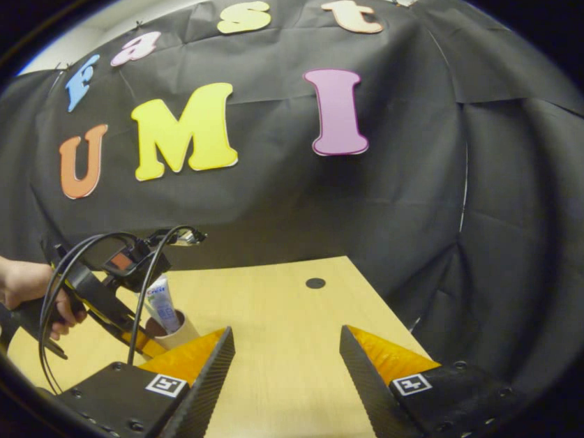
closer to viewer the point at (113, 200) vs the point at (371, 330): The point at (371, 330).
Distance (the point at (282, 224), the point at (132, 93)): 29.5 inches.
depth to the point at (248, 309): 17.2 inches.
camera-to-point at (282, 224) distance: 24.9 inches.
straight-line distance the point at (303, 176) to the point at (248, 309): 16.0 inches.
